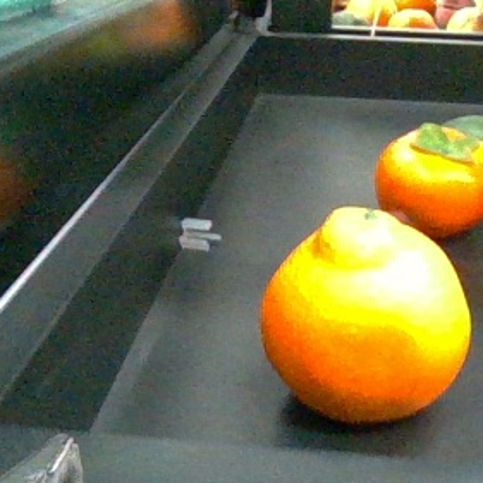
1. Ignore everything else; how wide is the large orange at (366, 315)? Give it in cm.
8.8
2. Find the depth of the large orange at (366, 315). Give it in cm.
27.0
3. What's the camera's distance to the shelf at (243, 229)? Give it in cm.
51.5
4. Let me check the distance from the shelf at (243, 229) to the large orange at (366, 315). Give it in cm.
26.2
